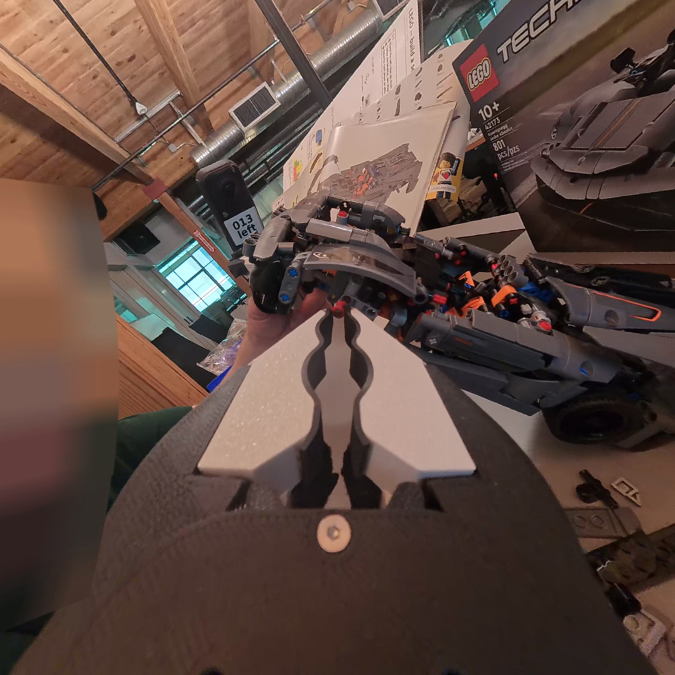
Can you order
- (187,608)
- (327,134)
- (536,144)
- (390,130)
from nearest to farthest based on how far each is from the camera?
1. (187,608)
2. (536,144)
3. (390,130)
4. (327,134)

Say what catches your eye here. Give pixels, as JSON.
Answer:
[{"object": "red pin", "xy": [339, 308]}]

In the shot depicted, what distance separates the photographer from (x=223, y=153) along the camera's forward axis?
430.7 cm

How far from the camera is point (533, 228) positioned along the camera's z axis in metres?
0.385

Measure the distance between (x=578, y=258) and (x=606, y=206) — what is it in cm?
7.0

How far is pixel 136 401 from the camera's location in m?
0.798

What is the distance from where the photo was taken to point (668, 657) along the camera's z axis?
0.121 meters

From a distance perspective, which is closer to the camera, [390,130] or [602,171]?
[602,171]

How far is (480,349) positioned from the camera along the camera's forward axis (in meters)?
0.149

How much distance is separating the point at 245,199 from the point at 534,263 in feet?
0.915

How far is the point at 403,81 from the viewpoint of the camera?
40.8 cm

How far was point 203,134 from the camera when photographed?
458.6cm

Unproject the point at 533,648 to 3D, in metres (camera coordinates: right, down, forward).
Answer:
(0.026, 0.042, 0.038)

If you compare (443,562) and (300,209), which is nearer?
(443,562)

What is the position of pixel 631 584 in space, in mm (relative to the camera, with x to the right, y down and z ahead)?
(143, 120, 138)

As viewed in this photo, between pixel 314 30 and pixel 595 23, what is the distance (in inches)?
250.96

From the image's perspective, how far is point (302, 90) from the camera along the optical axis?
14.232ft

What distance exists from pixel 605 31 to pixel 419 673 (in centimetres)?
36.7
